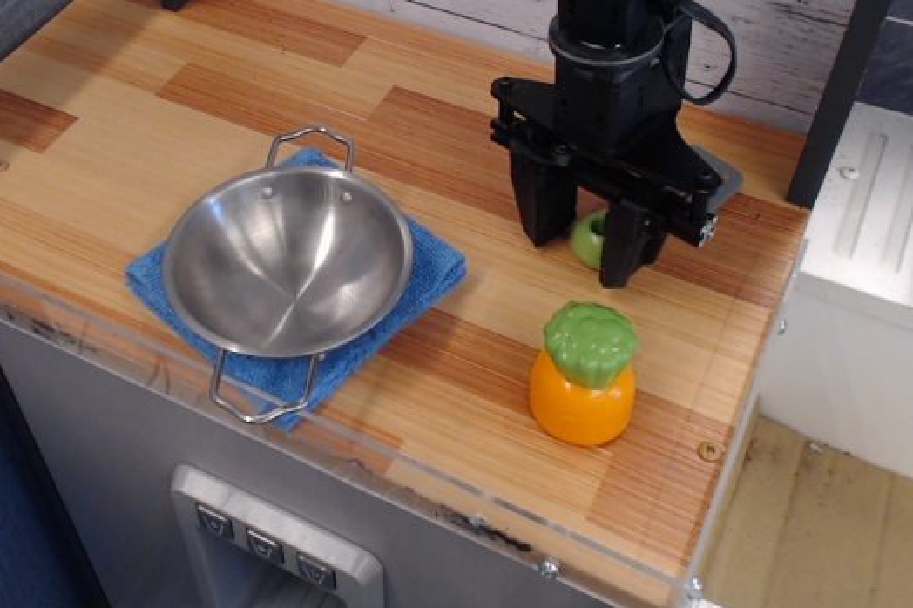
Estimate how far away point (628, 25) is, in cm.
35.6
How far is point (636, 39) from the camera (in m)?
0.36
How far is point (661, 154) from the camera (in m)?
0.39
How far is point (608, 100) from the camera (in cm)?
37.7
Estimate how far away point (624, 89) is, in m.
0.38
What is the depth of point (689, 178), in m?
0.38
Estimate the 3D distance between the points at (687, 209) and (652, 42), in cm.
6.7
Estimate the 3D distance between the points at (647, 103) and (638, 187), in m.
0.03
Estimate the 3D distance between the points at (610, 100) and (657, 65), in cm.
2.4
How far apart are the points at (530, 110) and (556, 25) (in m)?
0.05
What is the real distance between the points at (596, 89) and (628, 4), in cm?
3.9
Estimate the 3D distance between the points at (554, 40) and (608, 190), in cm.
7.2
